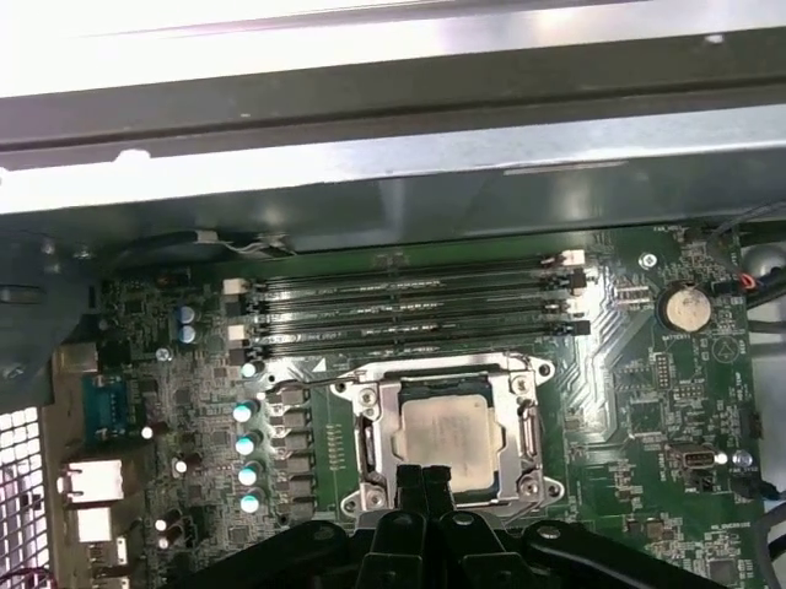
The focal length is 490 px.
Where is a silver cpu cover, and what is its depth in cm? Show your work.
Position in the image: (473, 432)
Edges: (356, 447), (540, 432)
Span in the image = √((540 - 356)² + (447 - 432)²) = 185 px
Actual span ≈ 8.3 cm
Distance = focal length × actual span / span in the image = 490 × 8.3 / 185 = 22.0 cm
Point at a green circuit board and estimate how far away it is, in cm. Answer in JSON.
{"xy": [640, 387], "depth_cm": 22.3}
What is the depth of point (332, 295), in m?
0.225
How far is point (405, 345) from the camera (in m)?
0.224
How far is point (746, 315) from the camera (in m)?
0.223
